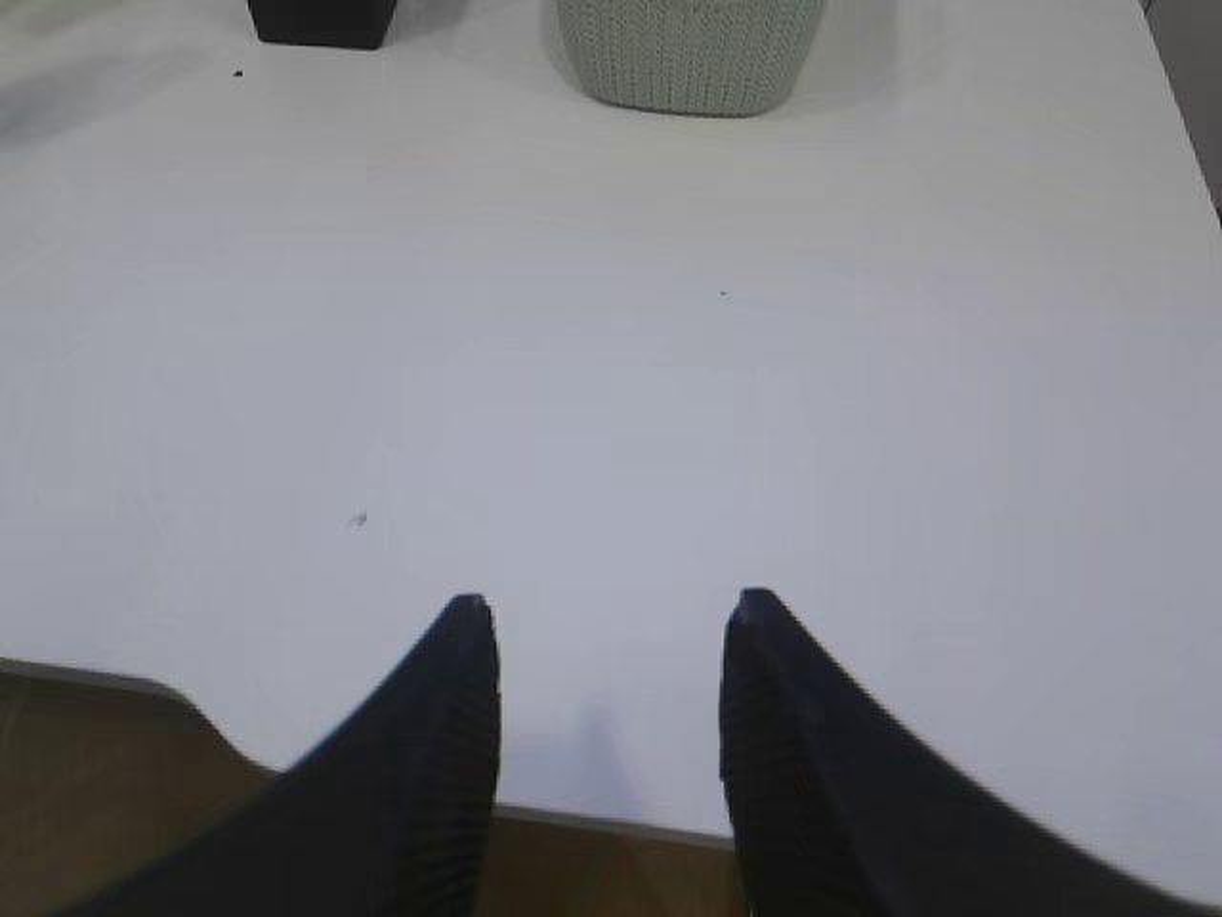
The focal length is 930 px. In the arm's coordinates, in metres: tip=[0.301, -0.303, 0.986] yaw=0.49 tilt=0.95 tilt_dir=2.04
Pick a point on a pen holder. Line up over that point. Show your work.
Pen holder: pixel (722, 58)
Spot straight below the gripper: (583, 837)
Error right in the picture ≈ 0.073 m
Error up in the picture ≈ 0.369 m
Picture right, in the arm's axes = (cos(yaw), sin(yaw)) = (cos(0.49), sin(0.49)) = (0.882, 0.471)
Picture up, in the arm's axes = (-sin(yaw), cos(yaw)) = (-0.471, 0.882)
Move = error right × picture right + error up × picture up = 0.073 × (0.882, 0.471) + 0.369 × (-0.471, 0.882) = (-0.109, 0.360) m
Target = tip + move = (0.301, -0.303) + (-0.109, 0.360) = (0.192, 0.057) m
Distance to move = √((-0.109)² + 0.360²) = 0.376 m
Lined up before moving (within 0.02 m)? 0.376 ≥ 0.02, so no
